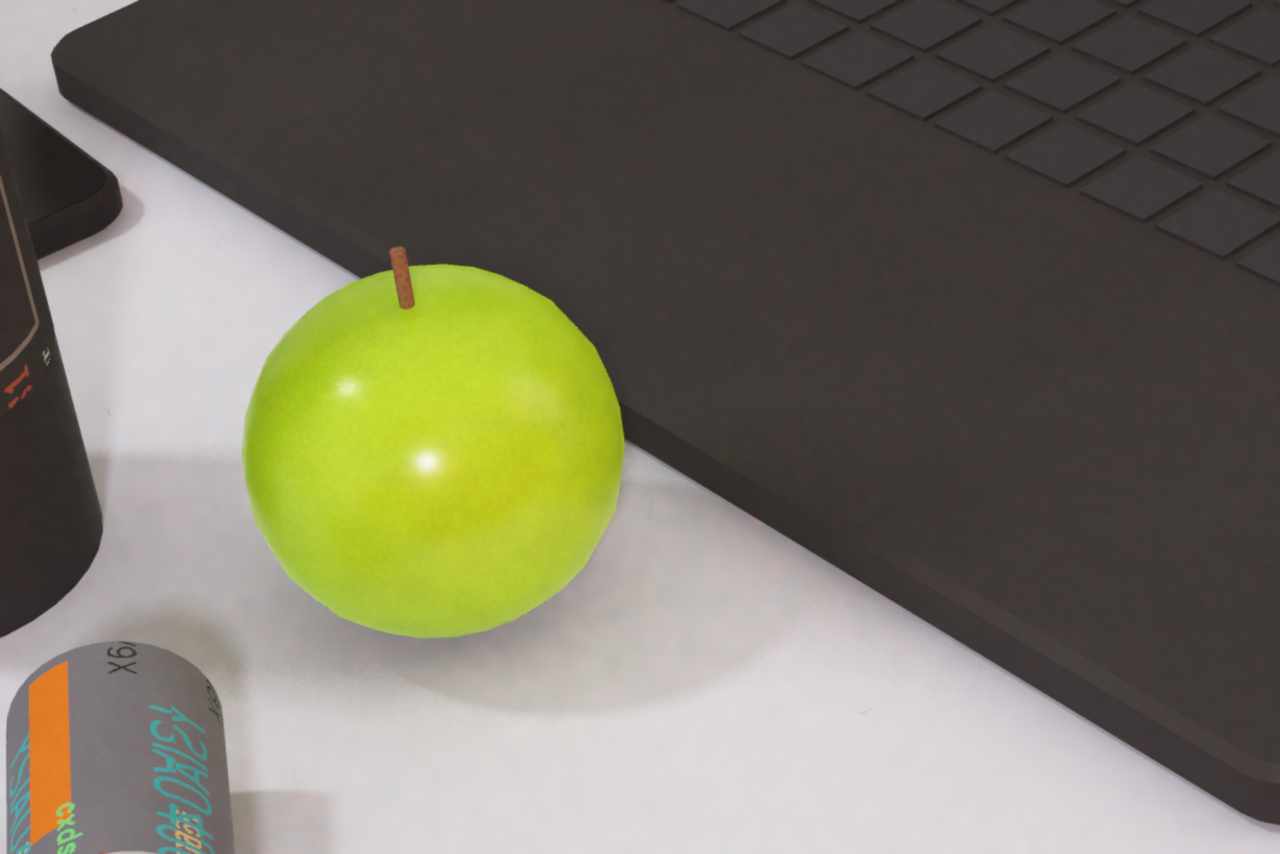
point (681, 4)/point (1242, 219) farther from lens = Point (681, 4).
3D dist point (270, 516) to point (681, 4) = 203 mm.
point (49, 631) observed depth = 549 mm.
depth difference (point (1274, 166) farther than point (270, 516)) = 86 mm.
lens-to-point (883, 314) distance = 577 mm.
